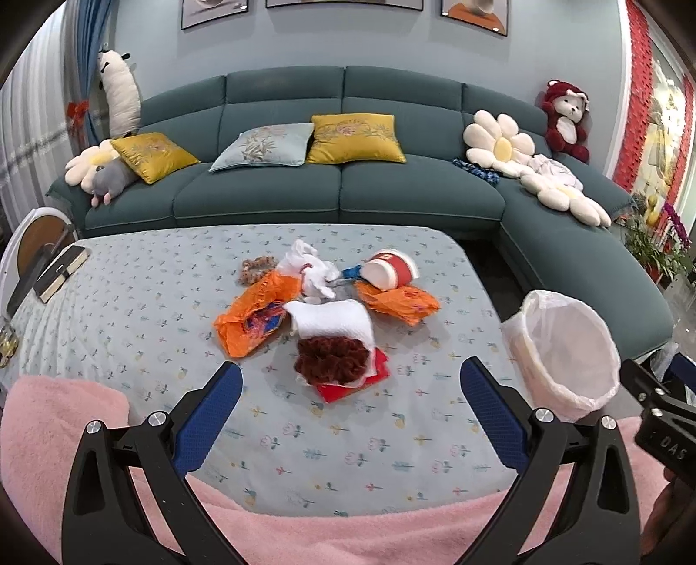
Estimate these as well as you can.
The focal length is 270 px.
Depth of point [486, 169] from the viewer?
1178 millimetres

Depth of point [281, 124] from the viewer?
1141 millimetres

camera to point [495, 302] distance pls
1064 millimetres

